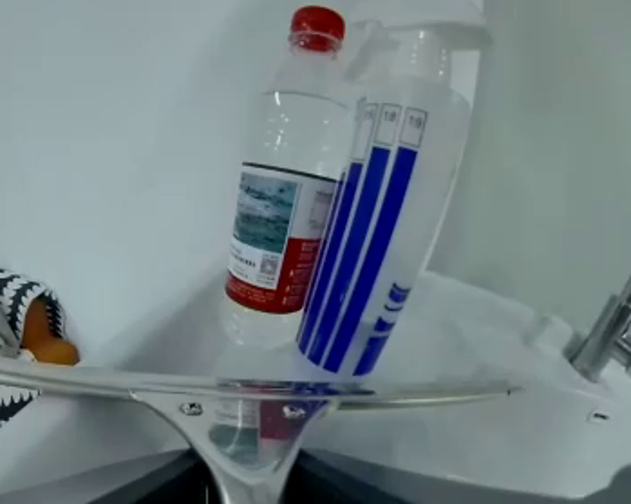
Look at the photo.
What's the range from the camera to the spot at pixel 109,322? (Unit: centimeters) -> 40.5
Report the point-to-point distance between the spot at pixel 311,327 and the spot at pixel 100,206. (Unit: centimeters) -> 40.3
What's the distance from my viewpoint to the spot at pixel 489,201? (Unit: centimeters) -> 49.6
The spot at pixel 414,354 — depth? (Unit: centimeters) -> 23.7
